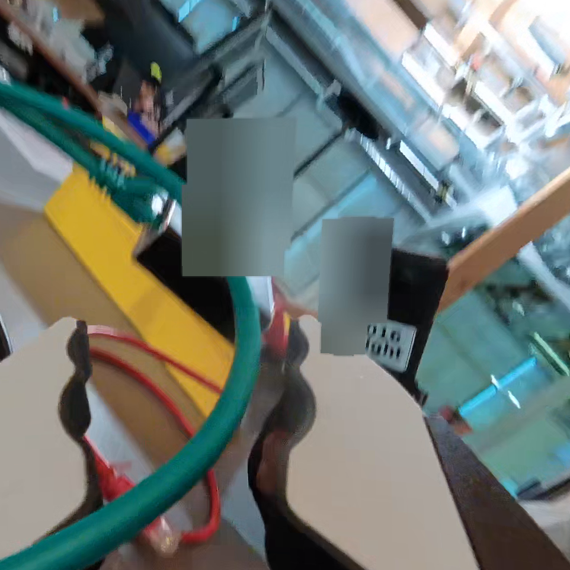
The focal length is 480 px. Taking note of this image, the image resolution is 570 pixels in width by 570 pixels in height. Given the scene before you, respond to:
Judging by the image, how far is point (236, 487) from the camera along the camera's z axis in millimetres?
345

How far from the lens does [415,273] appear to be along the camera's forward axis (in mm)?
329

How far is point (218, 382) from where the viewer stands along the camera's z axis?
0.393 metres

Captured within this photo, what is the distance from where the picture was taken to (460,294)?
10.111 ft

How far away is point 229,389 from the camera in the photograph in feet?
0.316

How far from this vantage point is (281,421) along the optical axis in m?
0.292

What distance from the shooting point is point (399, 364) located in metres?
0.334

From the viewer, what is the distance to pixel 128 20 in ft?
8.356

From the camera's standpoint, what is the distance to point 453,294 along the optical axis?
10.145 feet
